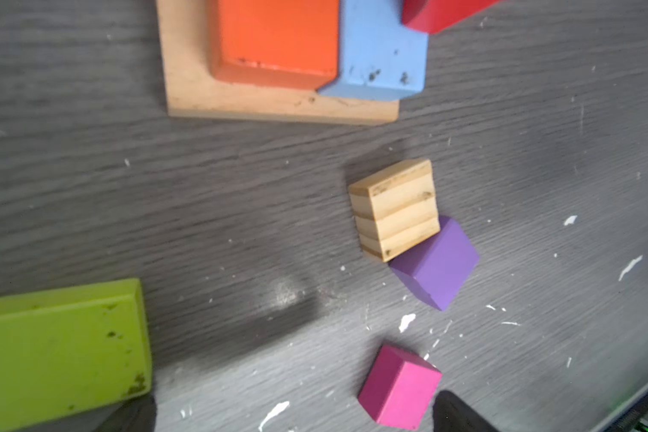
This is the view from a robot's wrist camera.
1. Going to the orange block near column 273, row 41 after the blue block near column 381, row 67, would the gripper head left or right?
left
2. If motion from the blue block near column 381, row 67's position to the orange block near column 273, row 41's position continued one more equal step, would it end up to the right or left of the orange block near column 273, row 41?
left
